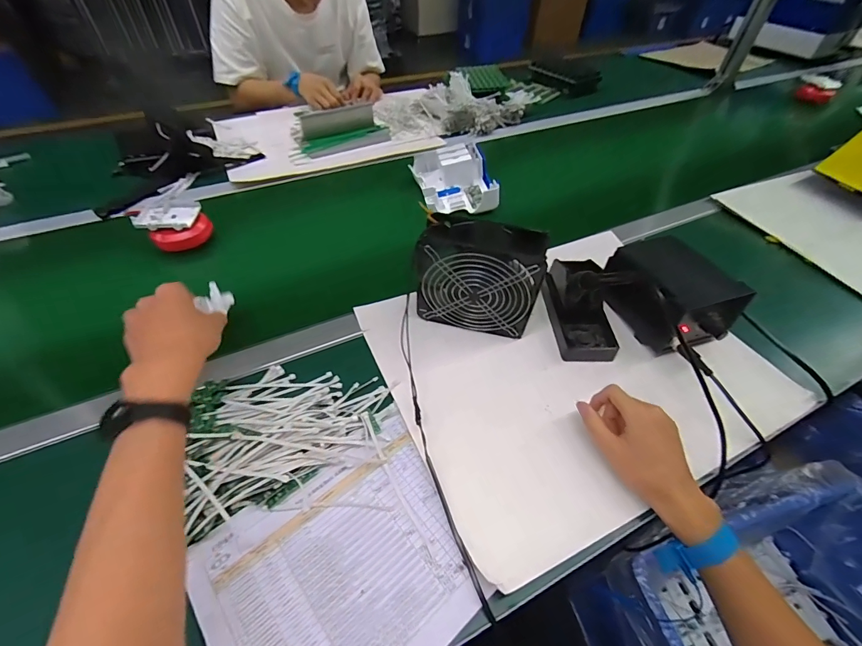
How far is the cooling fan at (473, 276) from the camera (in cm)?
51.1
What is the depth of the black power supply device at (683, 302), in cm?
54.5
